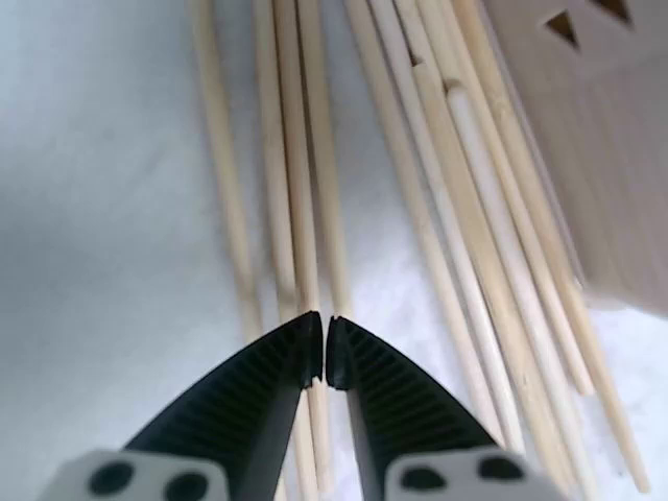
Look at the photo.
The camera sees the point at x=258, y=186 at a depth of 13 cm.
The distance between the lens and the point at x=412, y=277 is 14 cm.
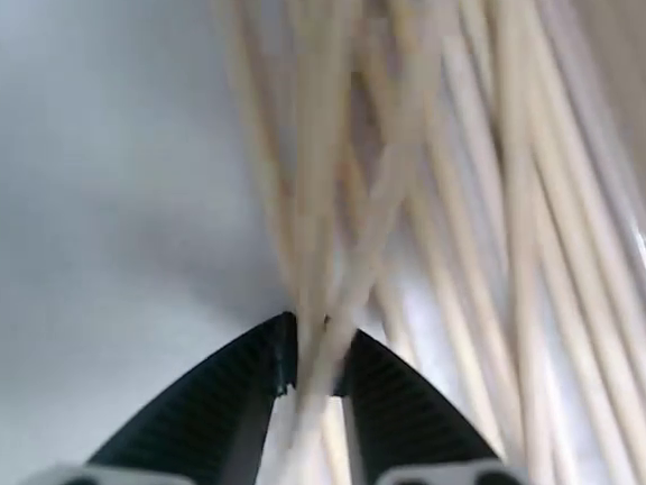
The camera sees the point at x=626, y=442 at a depth of 14 cm.
The distance between the lens and the point at x=211, y=319 is 12 cm.
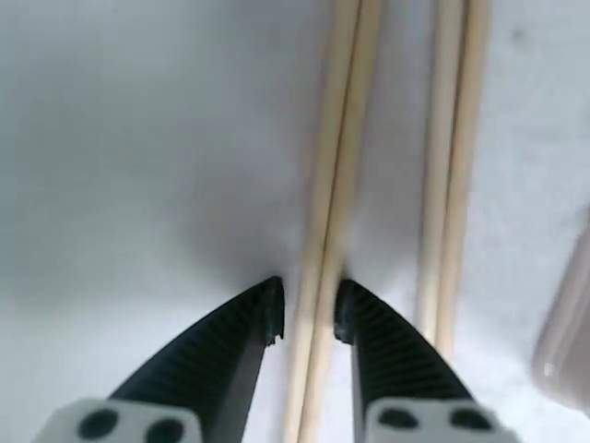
The camera sees the point at x=218, y=248 at a depth of 14 cm.
The distance between the lens and the tabletop seen at x=138, y=138 is 12 cm.
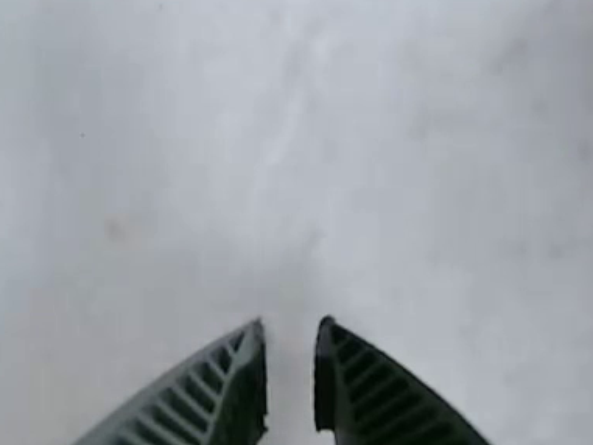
The camera sees the counter seen at x=273, y=73 at a depth of 18 cm.
The distance between the lens and the point at x=447, y=248 is 16 cm.
